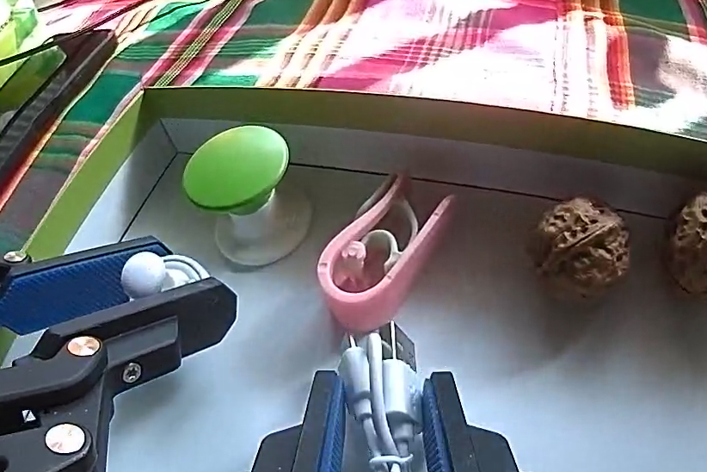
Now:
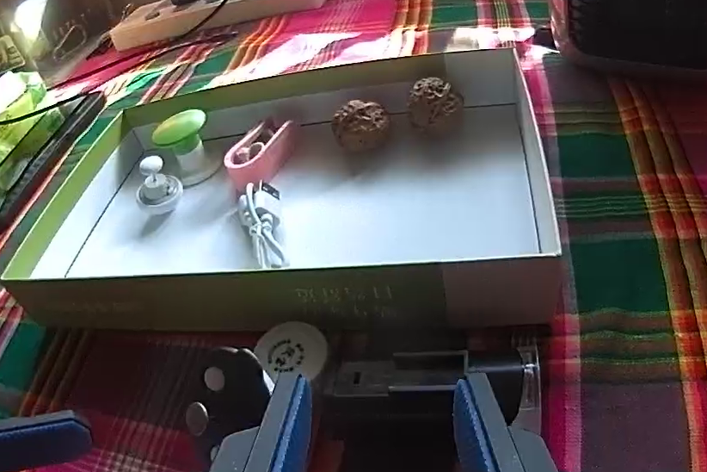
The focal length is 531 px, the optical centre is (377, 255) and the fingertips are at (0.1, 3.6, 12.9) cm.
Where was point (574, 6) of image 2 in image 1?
out of view
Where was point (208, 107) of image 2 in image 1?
[288, 120]
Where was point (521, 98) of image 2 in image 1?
out of view
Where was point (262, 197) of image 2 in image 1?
[398, 378]
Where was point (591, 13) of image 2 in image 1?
out of view
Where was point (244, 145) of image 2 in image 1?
[357, 237]
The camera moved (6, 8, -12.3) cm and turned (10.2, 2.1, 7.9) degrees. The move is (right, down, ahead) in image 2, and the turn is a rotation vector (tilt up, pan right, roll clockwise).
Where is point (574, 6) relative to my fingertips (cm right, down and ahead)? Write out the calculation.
In image 1: out of view, so can't triangulate
Depth ~ 25.5 cm
Right of the camera ~ 10.9 cm
Down from the camera ~ -13.7 cm
From the fingertips = (right, down, depth) - fingertips = (10.9, -13.7, 25.5) - (0.1, 3.6, 12.9) = (10.8, -17.3, 12.6) cm
Between the fingers? no
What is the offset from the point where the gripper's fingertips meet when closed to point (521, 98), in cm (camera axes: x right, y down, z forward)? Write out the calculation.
In image 1: out of view, so can't triangulate
Depth ~ 24.6 cm
Right of the camera ~ 7.1 cm
Down from the camera ~ -7.7 cm
From the fingertips = (right, down, depth) - fingertips = (7.1, -7.7, 24.6) - (0.1, 3.6, 12.9) = (7.0, -11.3, 11.7) cm
Between the fingers? no
